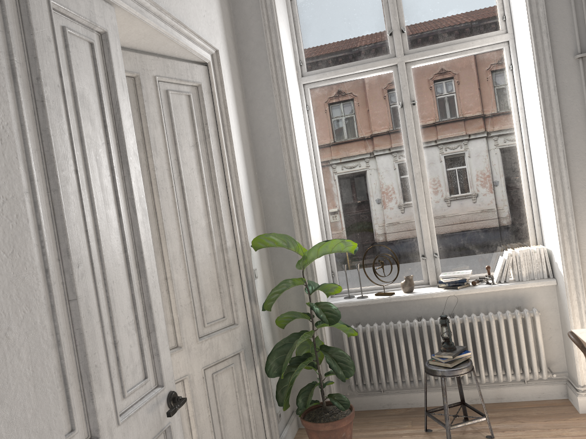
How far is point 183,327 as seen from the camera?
299 centimetres

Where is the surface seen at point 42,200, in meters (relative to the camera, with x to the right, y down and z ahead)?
(-0.85, -0.08, 1.72)

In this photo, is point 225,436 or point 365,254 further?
point 365,254

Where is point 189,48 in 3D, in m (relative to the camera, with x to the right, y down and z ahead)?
(-0.63, -1.06, 3.07)

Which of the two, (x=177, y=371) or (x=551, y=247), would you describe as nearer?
(x=177, y=371)

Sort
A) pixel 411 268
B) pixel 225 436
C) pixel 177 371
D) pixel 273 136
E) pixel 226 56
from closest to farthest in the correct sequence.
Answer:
pixel 177 371, pixel 225 436, pixel 226 56, pixel 273 136, pixel 411 268

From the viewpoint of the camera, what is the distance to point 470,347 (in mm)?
3895

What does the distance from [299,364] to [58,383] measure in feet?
6.92

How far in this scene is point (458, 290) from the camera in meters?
4.01

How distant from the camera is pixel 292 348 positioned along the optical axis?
3.33m

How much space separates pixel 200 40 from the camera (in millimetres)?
3202

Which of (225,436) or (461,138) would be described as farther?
(461,138)

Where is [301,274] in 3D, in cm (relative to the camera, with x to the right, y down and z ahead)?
(7, 40, 407)

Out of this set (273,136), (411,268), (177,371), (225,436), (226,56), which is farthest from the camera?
(411,268)

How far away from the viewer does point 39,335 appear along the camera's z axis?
1571 millimetres

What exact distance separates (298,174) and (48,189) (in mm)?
2436

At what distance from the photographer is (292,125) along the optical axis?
400 cm

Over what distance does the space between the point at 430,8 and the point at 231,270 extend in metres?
2.74

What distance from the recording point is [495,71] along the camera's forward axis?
413cm

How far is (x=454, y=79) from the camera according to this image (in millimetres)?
4199

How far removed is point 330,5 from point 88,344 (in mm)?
3623

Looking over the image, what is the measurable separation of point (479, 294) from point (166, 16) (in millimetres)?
3031

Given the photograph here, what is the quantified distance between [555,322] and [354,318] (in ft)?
5.09
